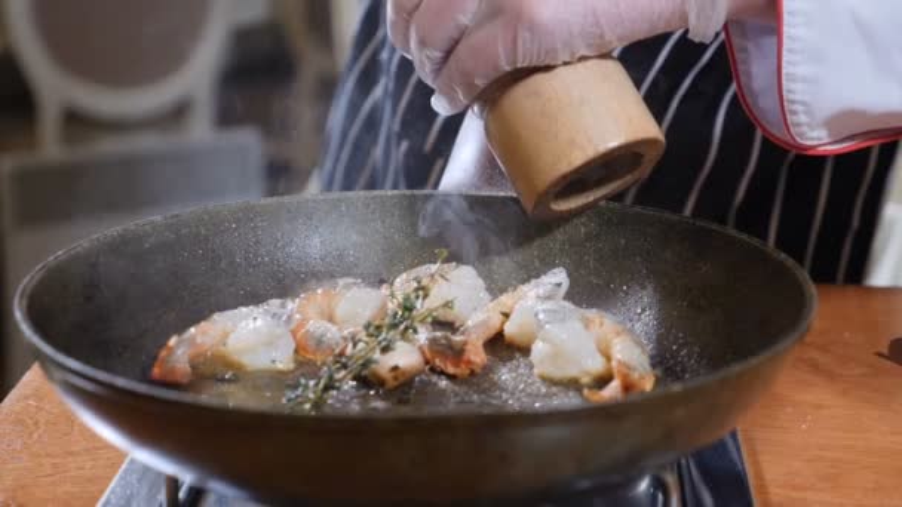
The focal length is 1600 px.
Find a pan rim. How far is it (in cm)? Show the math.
Location: (393, 415)
Edge pixels: (20, 326), (809, 320)
Span in pixels = sqrt((809 - 20)^2 + (326 - 320)^2) = 789 px
Real span: about 24.6 cm
Distance = focal length * real span / span in pixels = 1600 * 24.6 / 789 = 49.9 cm
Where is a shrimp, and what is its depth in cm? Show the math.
Location: (227, 346)
Edge pixels: (153, 365), (287, 329)
Span in pixels = sqrt((287 - 153)^2 + (365 - 329)^2) = 139 px
Real span: about 5.3 cm
Distance = focal length * real span / span in pixels = 1600 * 5.3 / 139 = 61.0 cm
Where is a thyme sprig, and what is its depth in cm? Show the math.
Location: (371, 343)
Edge pixels: (293, 406), (447, 254)
Span in pixels = sqrt((447 - 293)^2 + (406 - 254)^2) = 216 px
Real span: about 8.0 cm
Distance = focal length * real span / span in pixels = 1600 * 8.0 / 216 = 59.3 cm
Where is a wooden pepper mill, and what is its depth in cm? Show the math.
Location: (571, 134)
Edge pixels: (487, 137), (660, 132)
Span in pixels = sqrt((660 - 487)^2 + (137 - 132)^2) = 173 px
Real span: about 6.5 cm
Distance = focal length * real span / span in pixels = 1600 * 6.5 / 173 = 60.1 cm
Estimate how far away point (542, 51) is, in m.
0.60
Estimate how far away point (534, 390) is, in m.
0.60
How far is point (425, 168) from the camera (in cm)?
85.6
